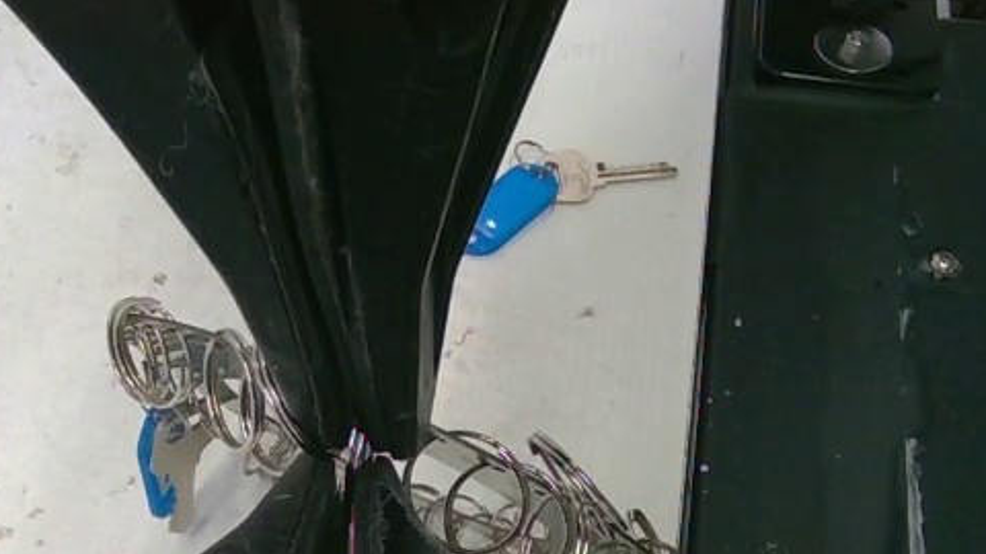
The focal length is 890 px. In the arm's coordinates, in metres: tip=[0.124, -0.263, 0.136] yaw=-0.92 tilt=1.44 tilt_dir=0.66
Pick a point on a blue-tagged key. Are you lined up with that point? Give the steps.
Blue-tagged key: at (526, 189)
Going straight down, the gripper lands at: (348, 470)
Error right in the picture: about 0.051 m
Error up in the picture: about 0.171 m
Picture right, in the arm's axes = (cos(yaw), sin(yaw)) = (cos(-0.92), sin(-0.92)) = (0.606, -0.796)
Picture up, in the arm's axes = (-sin(yaw), cos(yaw)) = (0.796, 0.606)
Move = error right * picture right + error up * picture up = 0.051 * (0.606, -0.796) + 0.171 * (0.796, 0.606) = (0.167, 0.063) m
New position = tip + move = (0.124, -0.263) + (0.167, 0.063) = (0.291, -0.200) m
Distance to move = sqrt(0.167^2 + 0.063^2) = 0.178 m
Lined up (within 0.02 m)? 0.178 >= 0.02, so no
